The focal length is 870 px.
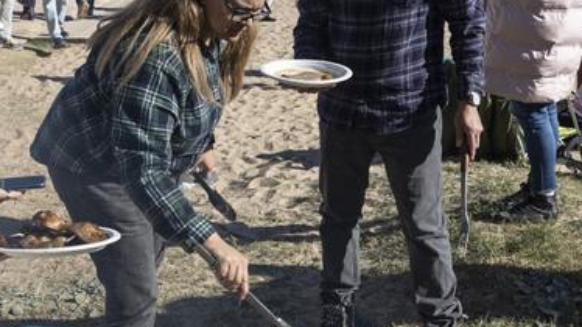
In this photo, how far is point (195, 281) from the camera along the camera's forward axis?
4781mm

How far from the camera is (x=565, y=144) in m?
6.96

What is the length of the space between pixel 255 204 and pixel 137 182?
3396 mm

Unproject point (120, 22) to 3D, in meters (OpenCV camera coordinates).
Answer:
(-0.52, -0.43, 2.62)

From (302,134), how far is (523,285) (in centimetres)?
333

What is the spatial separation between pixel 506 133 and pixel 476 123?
9.65ft

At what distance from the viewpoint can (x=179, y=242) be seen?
2.56 m

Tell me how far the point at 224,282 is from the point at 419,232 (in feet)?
3.95

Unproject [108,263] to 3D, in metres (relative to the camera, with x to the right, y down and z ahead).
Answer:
(-0.62, 0.34, 2.95)

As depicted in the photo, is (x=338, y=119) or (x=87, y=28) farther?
(x=87, y=28)

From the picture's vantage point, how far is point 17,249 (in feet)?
8.71

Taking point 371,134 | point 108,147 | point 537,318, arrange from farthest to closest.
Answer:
point 537,318 → point 371,134 → point 108,147

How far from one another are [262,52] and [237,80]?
8.39 m

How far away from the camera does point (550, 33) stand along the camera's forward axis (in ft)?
15.4

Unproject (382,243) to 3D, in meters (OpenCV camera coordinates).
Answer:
(0.53, 0.47, 5.19)

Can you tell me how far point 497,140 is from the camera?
656cm

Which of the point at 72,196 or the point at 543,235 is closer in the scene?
the point at 72,196

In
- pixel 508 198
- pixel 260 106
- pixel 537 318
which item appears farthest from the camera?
pixel 260 106

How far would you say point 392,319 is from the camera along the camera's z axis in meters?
4.35

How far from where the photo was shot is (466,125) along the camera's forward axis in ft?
12.2

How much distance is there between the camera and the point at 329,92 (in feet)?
11.8

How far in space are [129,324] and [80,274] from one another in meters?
1.92

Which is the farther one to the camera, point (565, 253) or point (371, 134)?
point (565, 253)
